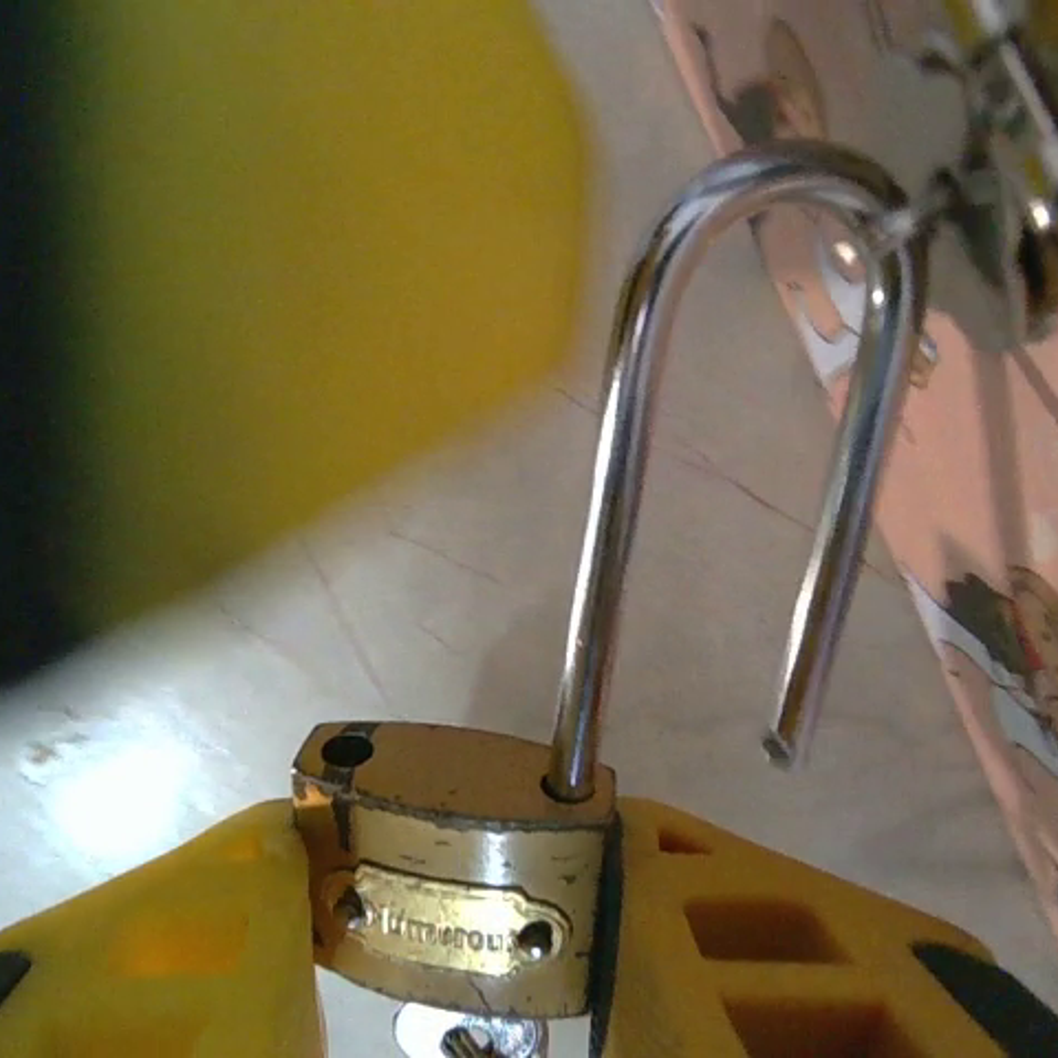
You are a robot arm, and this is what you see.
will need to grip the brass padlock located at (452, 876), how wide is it 2.7 centimetres
